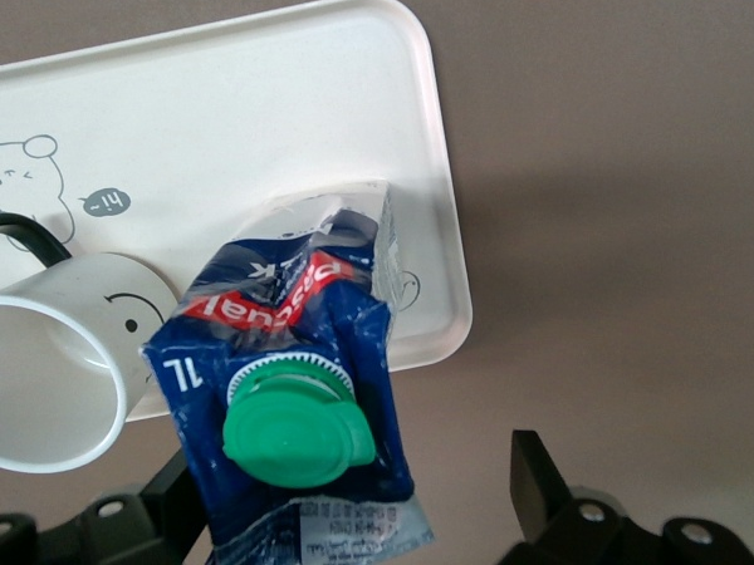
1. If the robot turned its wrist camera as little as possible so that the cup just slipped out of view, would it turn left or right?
right
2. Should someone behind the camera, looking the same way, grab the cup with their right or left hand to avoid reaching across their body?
left
